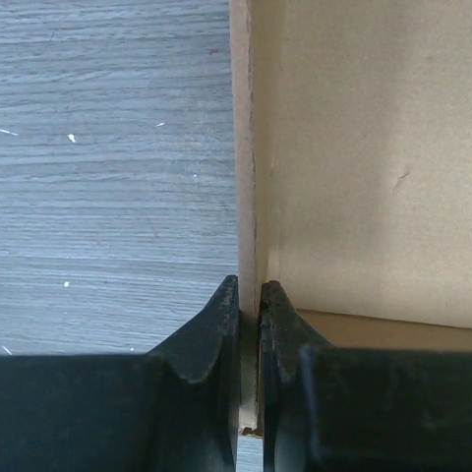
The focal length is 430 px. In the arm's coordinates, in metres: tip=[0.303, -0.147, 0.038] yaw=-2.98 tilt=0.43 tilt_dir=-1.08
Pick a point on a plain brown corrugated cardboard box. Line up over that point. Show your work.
Plain brown corrugated cardboard box: at (453, 125)
Spot straight below the gripper: (255, 265)
Offset right in the image ≈ 0.063 m
Offset up in the image ≈ 0.056 m
Image right, in the arm's axes = (cos(yaw), sin(yaw)) = (cos(-2.98), sin(-2.98)) = (-0.987, -0.161)
Image up, in the arm's axes = (-sin(yaw), cos(yaw)) = (0.161, -0.987)
Move = offset right · image right + offset up · image up = 0.063 · (-0.987, -0.161) + 0.056 · (0.161, -0.987) = (-0.053, -0.065) m
New position = tip + move = (0.303, -0.147) + (-0.053, -0.065) = (0.250, -0.212) m
Distance to move = √((-0.053)² + (-0.065)²) = 0.084 m
Lined up before moving (within 0.02 m)? 0.084 ≥ 0.02, so no
